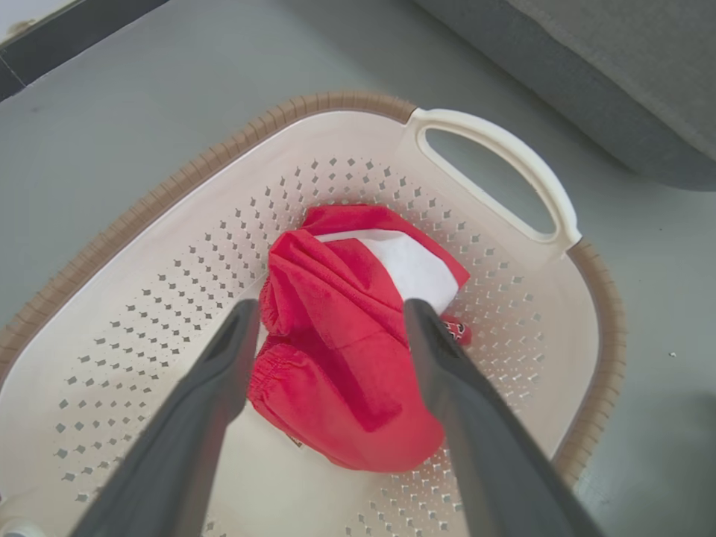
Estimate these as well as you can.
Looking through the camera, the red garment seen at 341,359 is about 23.1 centimeters away.
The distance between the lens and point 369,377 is 22.0 centimeters.
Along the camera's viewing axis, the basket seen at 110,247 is 17.2 centimeters out.
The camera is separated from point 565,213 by 19.0 centimeters.
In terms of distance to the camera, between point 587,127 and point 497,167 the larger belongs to point 497,167.
